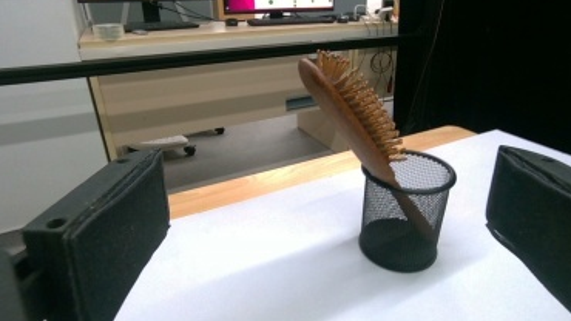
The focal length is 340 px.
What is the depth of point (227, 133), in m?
2.285
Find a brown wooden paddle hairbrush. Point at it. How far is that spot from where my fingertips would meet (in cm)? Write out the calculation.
Where the fingertips would meet: at (321, 158), depth ≈ 11.2 cm
Brown wooden paddle hairbrush: at (346, 97), depth ≈ 25.9 cm
Ahead = object depth − fingertip depth = 25.9 − 11.2 = 14.7 cm
Right of the fingertips ≈ 3.4 cm
Down from the fingertips ≈ -3.8 cm
Straight-line distance = √(ahead² + right² + down²) = √(14.7² + 3.4² + (-3.8)²) = 15.6 cm
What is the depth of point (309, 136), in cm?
221.7
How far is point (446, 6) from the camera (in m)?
1.386
